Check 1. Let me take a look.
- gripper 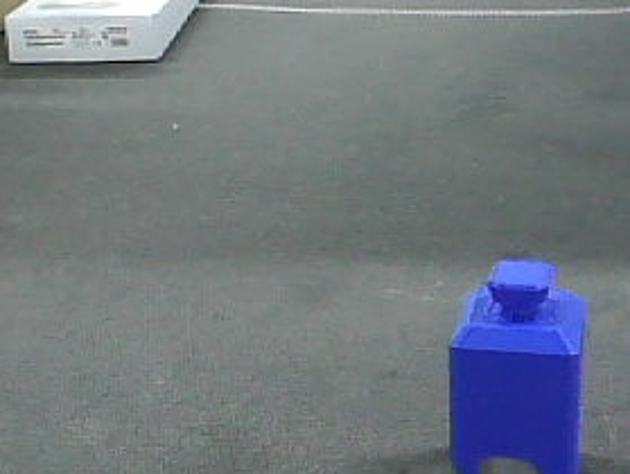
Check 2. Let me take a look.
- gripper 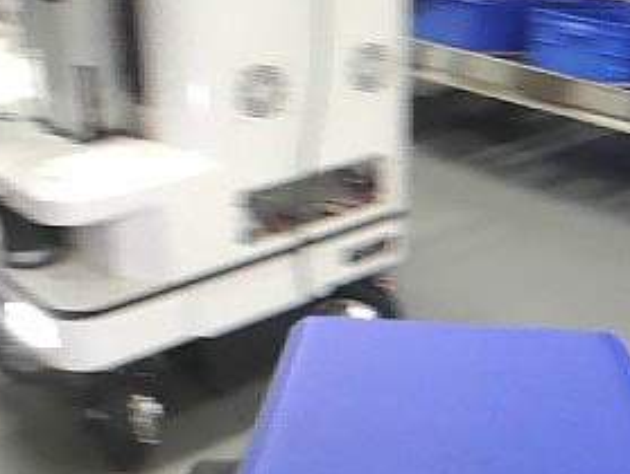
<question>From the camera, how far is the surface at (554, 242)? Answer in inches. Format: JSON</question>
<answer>{"estimate_in": 109.5}</answer>
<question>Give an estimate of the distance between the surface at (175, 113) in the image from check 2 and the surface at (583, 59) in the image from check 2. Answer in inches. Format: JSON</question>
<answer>{"estimate_in": 58.2}</answer>
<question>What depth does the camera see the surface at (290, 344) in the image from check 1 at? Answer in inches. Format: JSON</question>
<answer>{"estimate_in": 21.5}</answer>
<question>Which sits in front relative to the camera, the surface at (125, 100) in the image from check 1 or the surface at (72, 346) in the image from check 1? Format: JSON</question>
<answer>{"estimate": "surface at (72, 346) in the image from check 1"}</answer>
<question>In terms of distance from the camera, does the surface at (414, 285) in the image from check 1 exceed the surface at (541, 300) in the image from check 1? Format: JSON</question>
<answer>{"estimate": true}</answer>
